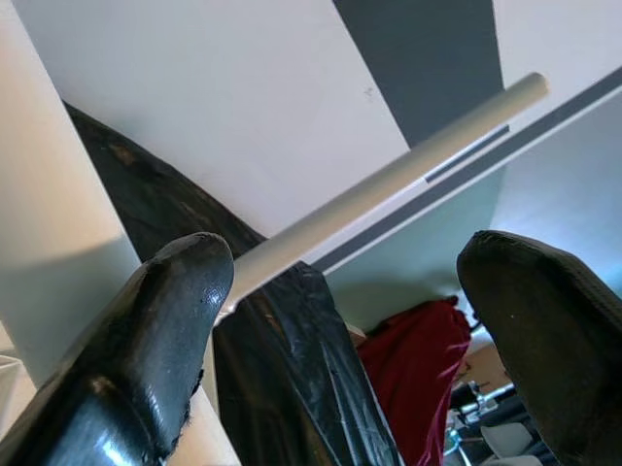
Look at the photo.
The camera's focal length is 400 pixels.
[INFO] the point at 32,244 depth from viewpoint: 0.08 metres
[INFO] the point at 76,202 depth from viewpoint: 0.09 metres
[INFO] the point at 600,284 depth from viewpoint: 0.07 metres
